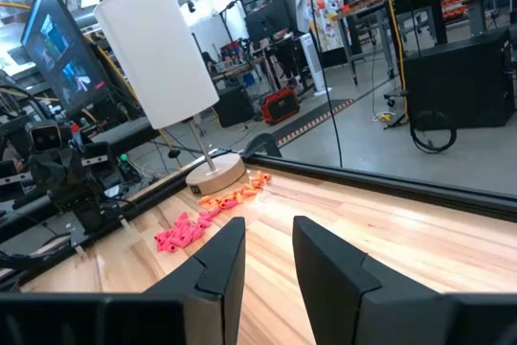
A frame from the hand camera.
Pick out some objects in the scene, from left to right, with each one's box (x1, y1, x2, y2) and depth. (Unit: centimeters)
- black monitor: [21, 0, 108, 114], 112.2 cm
- white table lamp: [94, 0, 245, 195], 56.2 cm
- black monitor: [245, 0, 291, 42], 436.9 cm
- black computer case: [404, 31, 515, 130], 193.8 cm

